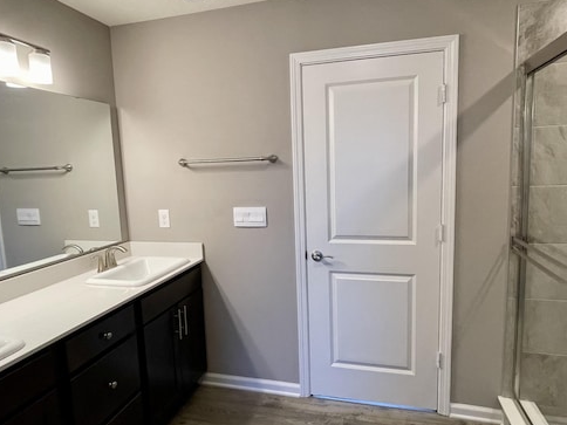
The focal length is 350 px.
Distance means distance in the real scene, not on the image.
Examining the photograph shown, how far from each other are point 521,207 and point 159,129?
221 cm

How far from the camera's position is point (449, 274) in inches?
76.9

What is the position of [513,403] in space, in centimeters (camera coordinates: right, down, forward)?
(127, 106, 193)

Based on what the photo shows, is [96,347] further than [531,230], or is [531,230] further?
[531,230]

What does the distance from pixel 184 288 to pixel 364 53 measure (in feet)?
5.73

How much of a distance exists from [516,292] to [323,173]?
4.05 ft

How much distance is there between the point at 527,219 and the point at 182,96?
7.04 feet

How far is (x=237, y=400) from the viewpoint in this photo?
2.28 m

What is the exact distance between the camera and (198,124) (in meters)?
2.25

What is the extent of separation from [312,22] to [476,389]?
2.31 meters

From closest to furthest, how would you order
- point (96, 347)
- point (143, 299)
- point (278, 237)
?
point (96, 347)
point (143, 299)
point (278, 237)

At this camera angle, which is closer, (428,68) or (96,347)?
(96,347)

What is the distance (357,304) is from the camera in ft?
6.99

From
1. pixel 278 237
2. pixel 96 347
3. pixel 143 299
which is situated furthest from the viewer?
pixel 278 237

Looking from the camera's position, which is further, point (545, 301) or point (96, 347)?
point (545, 301)

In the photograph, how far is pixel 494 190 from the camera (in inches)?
73.4

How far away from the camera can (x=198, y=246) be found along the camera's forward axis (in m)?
2.36

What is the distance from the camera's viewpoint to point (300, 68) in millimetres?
2024

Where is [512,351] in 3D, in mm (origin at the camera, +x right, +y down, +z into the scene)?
(1271, 773, 1936)

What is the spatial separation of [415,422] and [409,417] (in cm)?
4

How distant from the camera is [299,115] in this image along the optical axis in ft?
6.74

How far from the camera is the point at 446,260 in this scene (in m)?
1.95

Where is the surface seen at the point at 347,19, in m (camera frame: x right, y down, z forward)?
(0.36, -1.08, 1.94)
